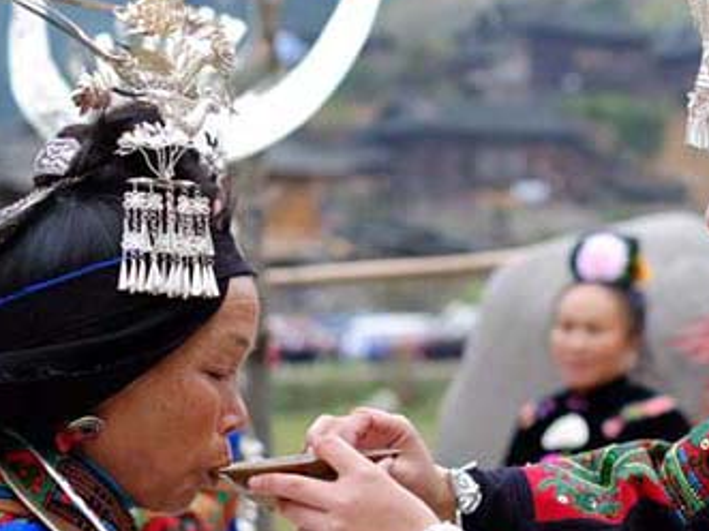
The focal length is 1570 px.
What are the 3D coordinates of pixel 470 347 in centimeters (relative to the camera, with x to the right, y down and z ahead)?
(41, 29, 554)

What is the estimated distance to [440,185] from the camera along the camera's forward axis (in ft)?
80.1

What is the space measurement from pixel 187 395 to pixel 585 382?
255 centimetres

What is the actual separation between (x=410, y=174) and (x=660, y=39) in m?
4.49

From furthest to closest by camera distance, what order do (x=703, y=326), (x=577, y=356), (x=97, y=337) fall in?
1. (x=703, y=326)
2. (x=577, y=356)
3. (x=97, y=337)

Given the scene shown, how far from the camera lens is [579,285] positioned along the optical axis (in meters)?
4.38

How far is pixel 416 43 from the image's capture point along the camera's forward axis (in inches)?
764

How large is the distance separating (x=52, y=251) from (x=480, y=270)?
14.6ft

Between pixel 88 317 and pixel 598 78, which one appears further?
pixel 598 78

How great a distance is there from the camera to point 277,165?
21.0 meters

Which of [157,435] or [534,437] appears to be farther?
[534,437]

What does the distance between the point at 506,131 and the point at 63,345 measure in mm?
21868

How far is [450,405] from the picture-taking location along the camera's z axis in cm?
548

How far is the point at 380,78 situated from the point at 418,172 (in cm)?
158

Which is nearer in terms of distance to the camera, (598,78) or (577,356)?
(577,356)

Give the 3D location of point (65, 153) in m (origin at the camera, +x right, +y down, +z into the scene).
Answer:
(-0.34, -0.13, 1.86)

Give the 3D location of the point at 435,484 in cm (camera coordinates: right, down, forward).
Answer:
(12, 32, 226)

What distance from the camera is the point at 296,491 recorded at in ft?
5.96

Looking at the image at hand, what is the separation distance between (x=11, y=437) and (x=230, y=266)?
0.32 metres

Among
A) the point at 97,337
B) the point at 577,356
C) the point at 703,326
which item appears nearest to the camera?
the point at 97,337

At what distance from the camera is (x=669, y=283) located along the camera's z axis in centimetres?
516

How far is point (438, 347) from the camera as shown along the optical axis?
2002 cm

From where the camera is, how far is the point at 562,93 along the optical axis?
2355 centimetres
